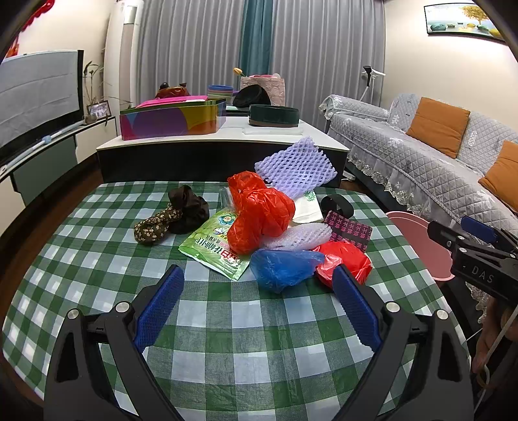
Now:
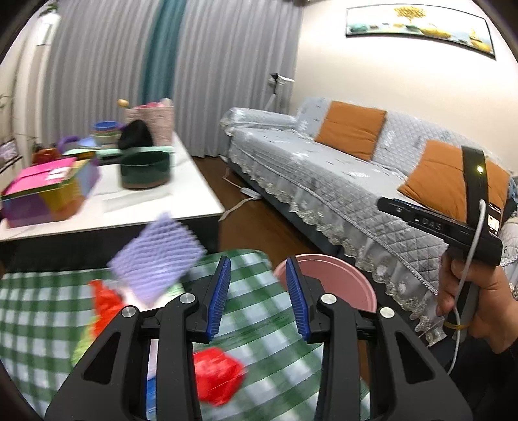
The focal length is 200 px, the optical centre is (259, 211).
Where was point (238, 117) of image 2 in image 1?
[336, 103]
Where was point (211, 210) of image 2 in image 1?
[340, 147]
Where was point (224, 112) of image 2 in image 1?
[322, 99]
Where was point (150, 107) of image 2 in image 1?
[264, 77]
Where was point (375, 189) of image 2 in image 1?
[460, 175]
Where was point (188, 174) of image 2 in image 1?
[309, 128]
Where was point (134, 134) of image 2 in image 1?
[253, 95]
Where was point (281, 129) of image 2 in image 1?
[375, 120]
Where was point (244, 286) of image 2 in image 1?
[362, 214]
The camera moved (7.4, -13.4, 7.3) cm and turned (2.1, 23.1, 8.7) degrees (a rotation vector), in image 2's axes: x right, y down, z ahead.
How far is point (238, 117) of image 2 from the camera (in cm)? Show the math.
Same point in image 1: (336, 103)
Lens distortion: too large to triangulate
Estimated depth ~ 156.0 cm
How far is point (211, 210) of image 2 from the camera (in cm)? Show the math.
Same point in image 1: (340, 147)
Lens distortion: too large to triangulate
Estimated depth ~ 35.8 cm
